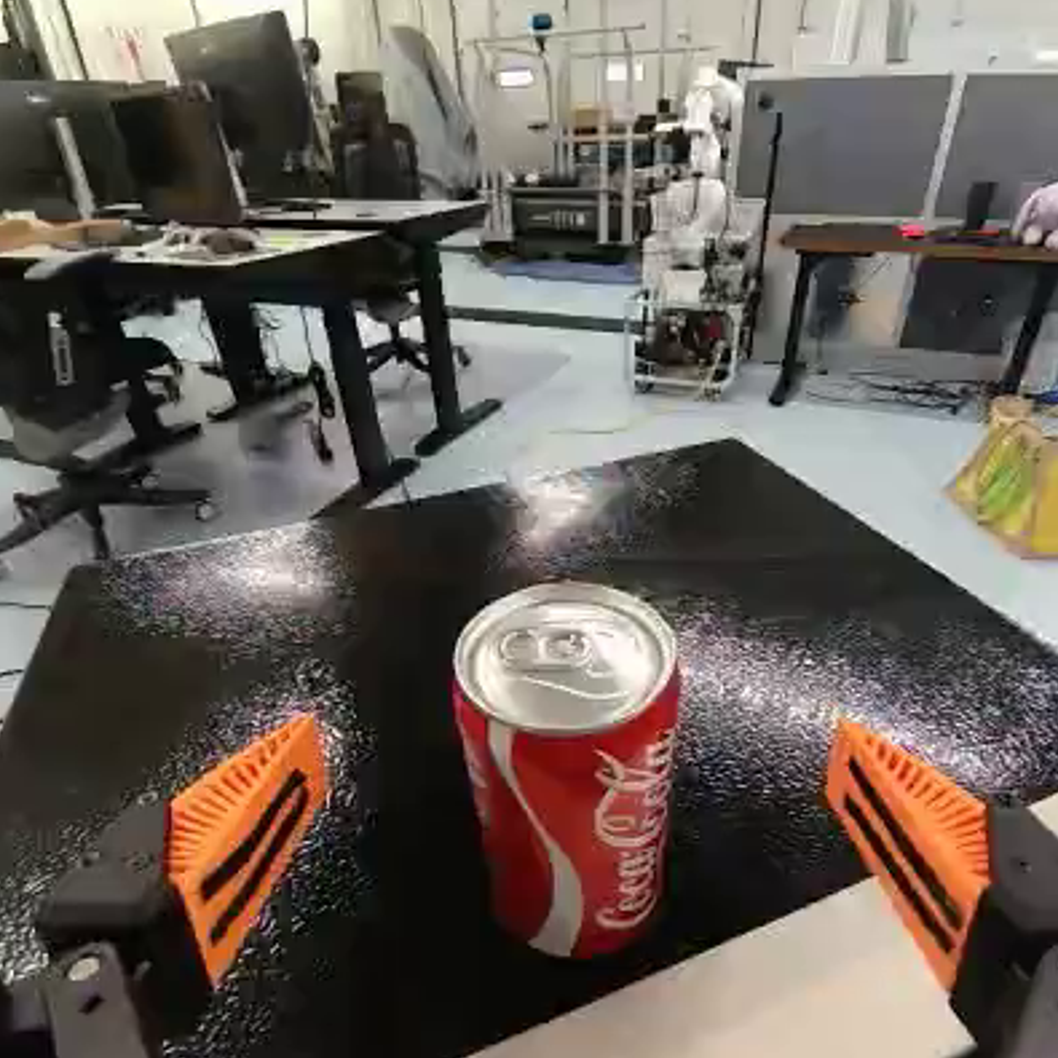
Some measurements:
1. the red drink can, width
About 5.1 centimetres across.
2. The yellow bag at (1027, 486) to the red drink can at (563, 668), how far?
Just about 210.9 centimetres.
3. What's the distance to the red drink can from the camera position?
Around 15.2 centimetres.
